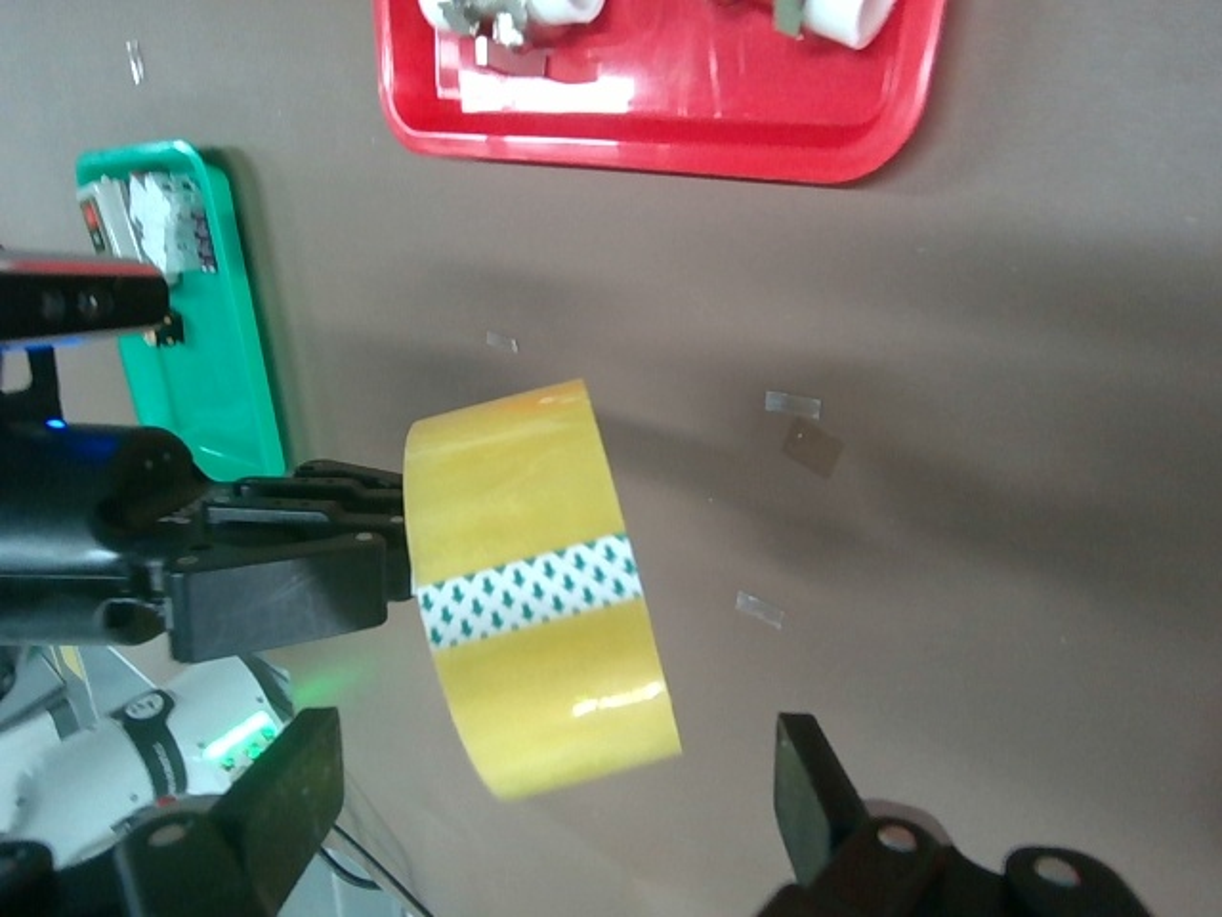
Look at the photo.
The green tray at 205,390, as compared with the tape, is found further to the left in the image.
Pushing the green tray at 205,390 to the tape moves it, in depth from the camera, closer
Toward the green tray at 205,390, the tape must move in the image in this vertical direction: up.
